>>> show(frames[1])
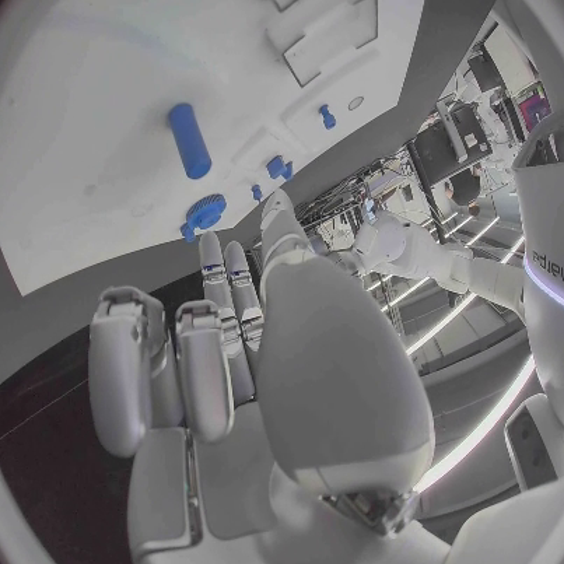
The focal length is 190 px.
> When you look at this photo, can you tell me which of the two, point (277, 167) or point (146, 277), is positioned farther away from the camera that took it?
point (146, 277)
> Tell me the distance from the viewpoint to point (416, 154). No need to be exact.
about 50 cm
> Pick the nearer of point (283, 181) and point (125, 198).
point (125, 198)
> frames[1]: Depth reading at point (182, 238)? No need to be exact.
about 32 cm
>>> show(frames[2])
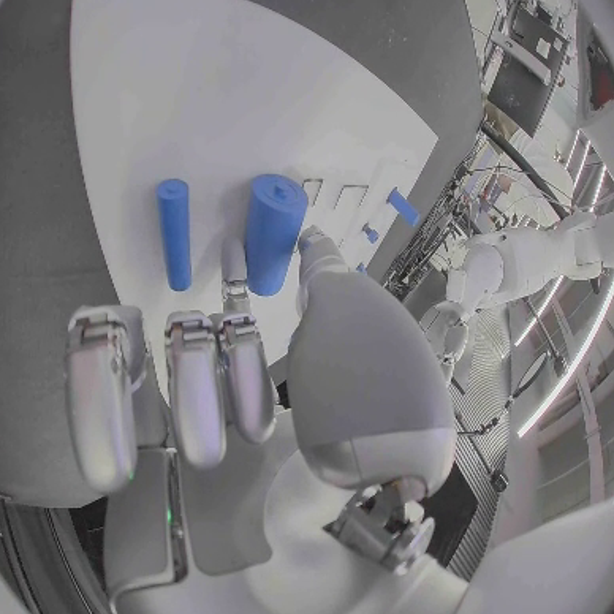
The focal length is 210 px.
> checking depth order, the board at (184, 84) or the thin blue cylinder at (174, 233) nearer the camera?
the board
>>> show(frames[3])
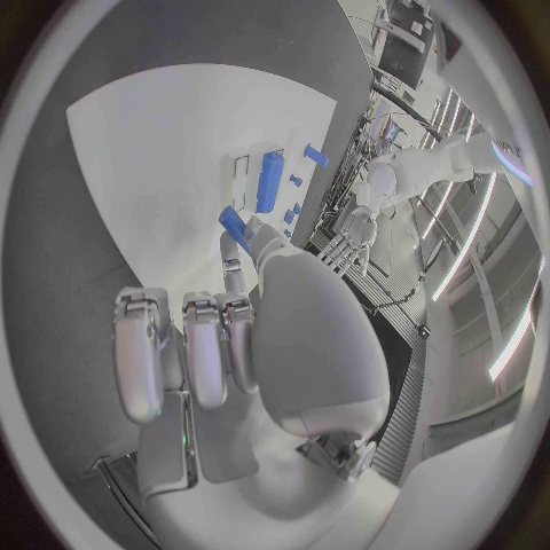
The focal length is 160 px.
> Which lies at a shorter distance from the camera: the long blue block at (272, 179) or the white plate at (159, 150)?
the white plate
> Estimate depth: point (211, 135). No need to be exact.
about 10 cm
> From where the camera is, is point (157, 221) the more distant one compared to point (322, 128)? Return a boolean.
false
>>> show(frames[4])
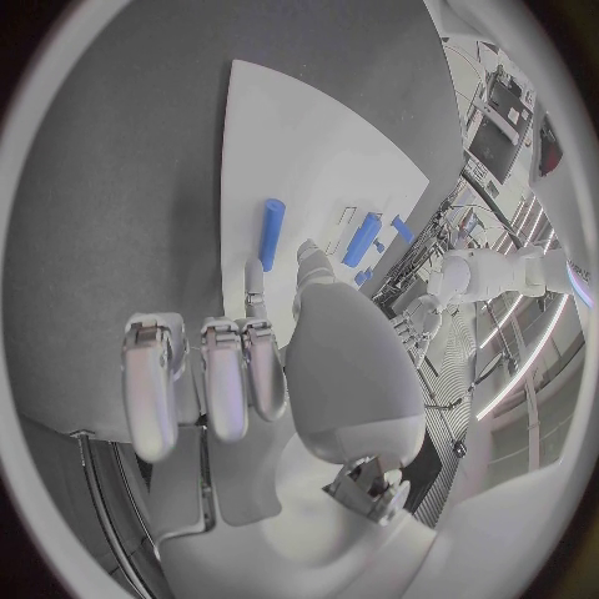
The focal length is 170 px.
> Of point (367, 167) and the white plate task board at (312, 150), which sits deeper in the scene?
point (367, 167)
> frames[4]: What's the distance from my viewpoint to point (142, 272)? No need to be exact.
about 10 cm
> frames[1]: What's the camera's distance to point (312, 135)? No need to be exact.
about 22 cm
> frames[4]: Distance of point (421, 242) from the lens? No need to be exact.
about 59 cm
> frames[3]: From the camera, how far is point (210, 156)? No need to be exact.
about 12 cm
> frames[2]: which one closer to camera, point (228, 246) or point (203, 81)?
point (203, 81)
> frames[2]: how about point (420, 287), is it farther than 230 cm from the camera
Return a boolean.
false
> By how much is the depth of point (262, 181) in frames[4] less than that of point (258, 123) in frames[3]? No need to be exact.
3 cm
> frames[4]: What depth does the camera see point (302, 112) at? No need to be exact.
about 8 cm
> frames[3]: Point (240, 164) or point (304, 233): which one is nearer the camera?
point (240, 164)
